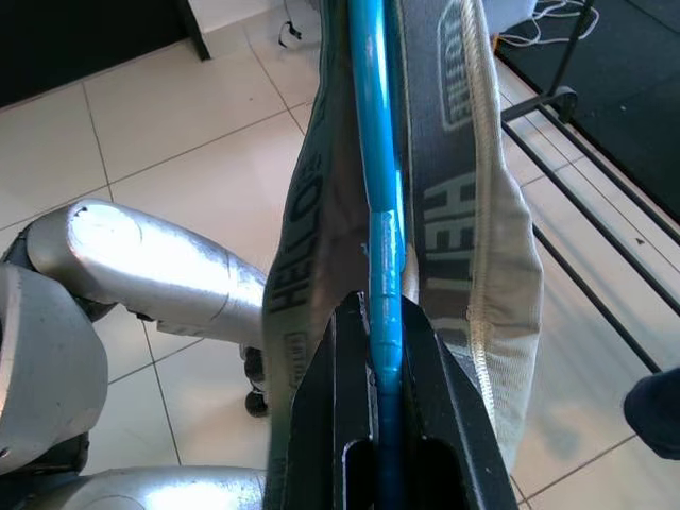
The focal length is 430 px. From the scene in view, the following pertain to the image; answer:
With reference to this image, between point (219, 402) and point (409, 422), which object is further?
point (219, 402)

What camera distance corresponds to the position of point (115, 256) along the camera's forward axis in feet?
1.038

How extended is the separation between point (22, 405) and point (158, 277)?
0.135 metres

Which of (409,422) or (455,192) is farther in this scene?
(455,192)

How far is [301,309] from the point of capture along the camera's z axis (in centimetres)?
14.2

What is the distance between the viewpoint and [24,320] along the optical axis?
0.230m

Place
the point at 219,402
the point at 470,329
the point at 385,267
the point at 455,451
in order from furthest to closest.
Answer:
the point at 219,402, the point at 470,329, the point at 385,267, the point at 455,451

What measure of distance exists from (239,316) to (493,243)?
320mm

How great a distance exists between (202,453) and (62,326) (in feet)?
2.199

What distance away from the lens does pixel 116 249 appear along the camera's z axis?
1.047ft

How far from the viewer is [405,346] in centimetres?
7.9

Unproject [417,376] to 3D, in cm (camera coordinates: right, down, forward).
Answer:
(1.3, 2.2, 7.2)

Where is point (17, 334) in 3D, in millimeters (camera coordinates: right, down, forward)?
(-167, 46, 221)

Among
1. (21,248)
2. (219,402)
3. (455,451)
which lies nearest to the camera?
(455,451)

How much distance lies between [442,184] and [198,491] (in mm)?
313

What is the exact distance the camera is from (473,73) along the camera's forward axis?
0.110 meters

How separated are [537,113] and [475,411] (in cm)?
124.0

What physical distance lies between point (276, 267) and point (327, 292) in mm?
24

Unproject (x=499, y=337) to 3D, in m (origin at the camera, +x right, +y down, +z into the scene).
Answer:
(0.045, 0.025, 0.119)

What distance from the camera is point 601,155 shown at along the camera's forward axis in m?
1.060

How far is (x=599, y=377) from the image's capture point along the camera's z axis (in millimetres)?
826

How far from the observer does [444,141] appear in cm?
11.7

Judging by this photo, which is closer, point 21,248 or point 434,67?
point 434,67
